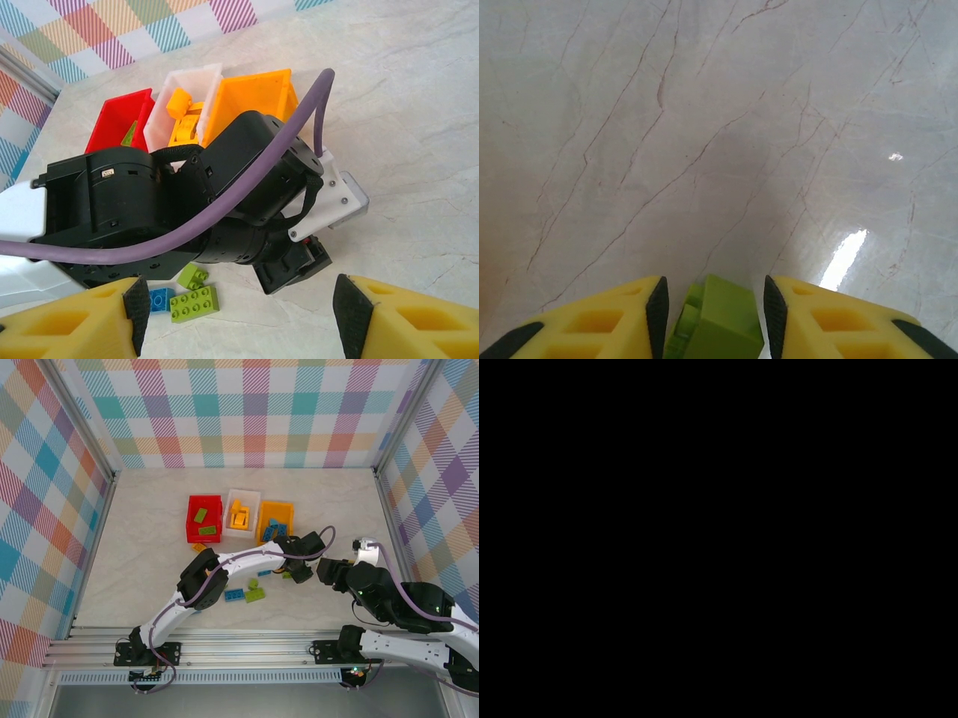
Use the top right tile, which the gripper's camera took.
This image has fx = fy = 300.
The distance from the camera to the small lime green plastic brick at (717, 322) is 8 cm.
